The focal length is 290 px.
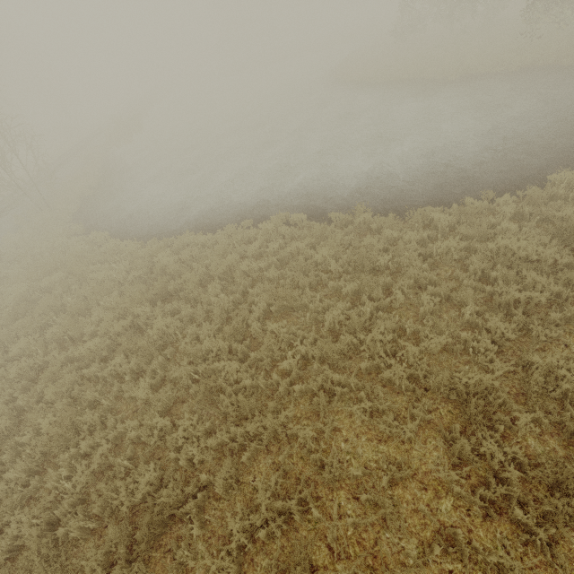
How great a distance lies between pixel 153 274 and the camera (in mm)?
9180

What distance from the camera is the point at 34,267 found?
11.4 m

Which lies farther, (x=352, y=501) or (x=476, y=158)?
(x=476, y=158)

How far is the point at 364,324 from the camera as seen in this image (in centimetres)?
623

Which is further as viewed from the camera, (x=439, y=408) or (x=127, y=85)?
(x=127, y=85)

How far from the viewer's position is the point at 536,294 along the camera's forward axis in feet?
16.8

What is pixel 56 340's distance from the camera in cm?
830

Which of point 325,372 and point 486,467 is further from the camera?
point 325,372

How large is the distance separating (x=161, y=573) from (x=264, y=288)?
5.39m

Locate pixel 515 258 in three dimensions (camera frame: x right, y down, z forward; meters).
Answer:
(4.82, -0.60, 6.05)

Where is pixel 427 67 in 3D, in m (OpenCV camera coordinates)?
(9.70, -15.15, 19.83)

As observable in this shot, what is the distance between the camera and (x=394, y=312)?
5.77 meters

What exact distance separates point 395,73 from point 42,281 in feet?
84.5

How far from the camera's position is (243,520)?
4.09 meters

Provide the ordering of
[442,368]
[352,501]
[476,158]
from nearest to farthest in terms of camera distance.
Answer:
[352,501], [442,368], [476,158]

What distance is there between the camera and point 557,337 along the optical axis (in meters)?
5.01

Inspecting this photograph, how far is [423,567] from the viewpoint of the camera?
3469 mm

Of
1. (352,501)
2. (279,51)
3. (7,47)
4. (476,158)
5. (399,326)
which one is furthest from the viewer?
(279,51)

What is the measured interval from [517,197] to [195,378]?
9783 mm

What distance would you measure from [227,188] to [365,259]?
30.9ft

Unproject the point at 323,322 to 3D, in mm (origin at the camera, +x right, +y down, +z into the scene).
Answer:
(814, 794, 6434)
